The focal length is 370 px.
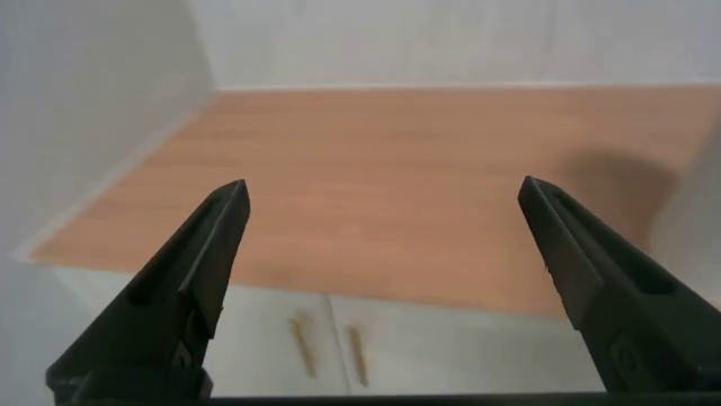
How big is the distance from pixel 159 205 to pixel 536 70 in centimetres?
79.5

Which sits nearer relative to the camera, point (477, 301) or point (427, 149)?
point (477, 301)

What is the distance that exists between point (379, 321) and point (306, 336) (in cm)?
12.1

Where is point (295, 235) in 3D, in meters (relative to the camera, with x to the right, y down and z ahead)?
(-0.088, 0.038, 0.492)

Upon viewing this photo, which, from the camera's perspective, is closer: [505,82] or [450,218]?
[450,218]

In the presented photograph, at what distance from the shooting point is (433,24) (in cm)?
76.1

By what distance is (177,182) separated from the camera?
0.618m

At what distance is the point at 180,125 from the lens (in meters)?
0.788

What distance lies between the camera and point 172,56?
80.8 cm

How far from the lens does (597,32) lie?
723mm

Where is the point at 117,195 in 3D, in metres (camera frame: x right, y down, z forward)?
(-0.409, -0.018, 0.602)

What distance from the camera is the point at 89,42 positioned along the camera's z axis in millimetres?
617

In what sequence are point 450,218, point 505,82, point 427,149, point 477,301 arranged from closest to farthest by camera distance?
point 477,301
point 450,218
point 427,149
point 505,82

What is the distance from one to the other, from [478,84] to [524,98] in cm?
11.0

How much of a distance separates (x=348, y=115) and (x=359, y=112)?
28mm

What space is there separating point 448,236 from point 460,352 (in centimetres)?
15.5

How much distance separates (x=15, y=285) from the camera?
1.652ft

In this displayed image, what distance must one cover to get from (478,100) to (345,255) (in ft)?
1.679

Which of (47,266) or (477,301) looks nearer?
(477,301)

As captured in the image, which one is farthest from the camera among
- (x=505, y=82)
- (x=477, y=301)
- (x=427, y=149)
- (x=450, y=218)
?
(x=505, y=82)

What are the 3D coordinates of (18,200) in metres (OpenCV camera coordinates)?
(-0.505, -0.009, 0.524)

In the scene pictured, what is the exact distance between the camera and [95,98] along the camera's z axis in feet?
2.088

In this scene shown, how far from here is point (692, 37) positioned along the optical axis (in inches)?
27.71
